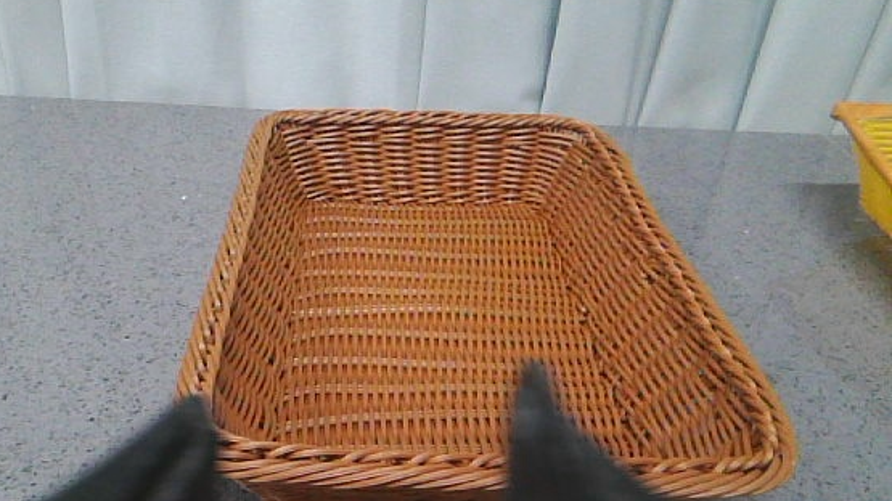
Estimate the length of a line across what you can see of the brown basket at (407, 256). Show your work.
True span ≈ 24.3 cm
Edge pixels: (194, 320), (717, 306)
Span in the image = √((717 − 194)² + (320 − 306)²) = 523 px
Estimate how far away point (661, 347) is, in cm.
38.8
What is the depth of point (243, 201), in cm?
43.9
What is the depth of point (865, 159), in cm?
54.5
